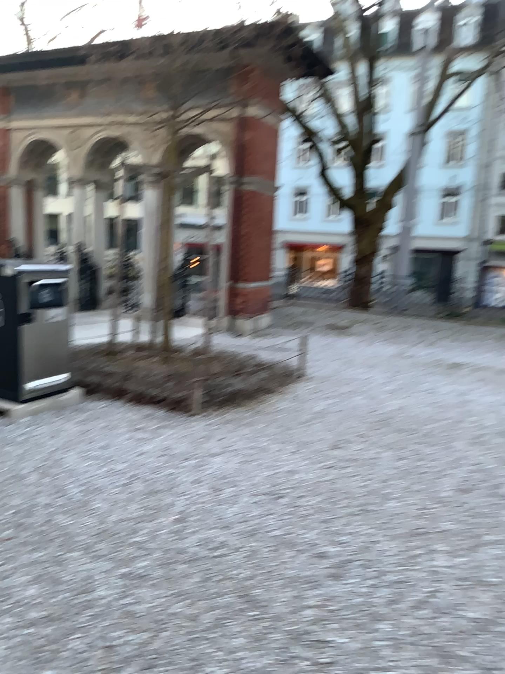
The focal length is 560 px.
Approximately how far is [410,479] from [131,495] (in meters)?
1.96

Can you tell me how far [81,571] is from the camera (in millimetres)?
2662

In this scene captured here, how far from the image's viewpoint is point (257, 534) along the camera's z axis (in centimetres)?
310

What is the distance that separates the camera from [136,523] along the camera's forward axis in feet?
10.3

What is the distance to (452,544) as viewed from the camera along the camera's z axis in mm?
3096

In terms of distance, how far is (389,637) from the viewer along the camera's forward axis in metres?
2.30

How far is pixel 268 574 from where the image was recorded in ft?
8.91

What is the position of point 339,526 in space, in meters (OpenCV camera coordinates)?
(0.51, 1.14, 3.24)

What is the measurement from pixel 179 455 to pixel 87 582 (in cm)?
172

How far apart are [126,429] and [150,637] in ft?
8.84

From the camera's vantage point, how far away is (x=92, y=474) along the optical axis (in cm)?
380

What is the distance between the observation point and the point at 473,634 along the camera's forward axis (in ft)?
7.68

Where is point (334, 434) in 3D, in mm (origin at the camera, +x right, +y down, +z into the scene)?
(729, 925, 4922)

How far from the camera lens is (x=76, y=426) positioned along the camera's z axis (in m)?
4.78

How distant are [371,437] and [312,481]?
1173 millimetres

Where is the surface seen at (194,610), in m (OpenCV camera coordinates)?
(-0.25, 1.22, 2.42)
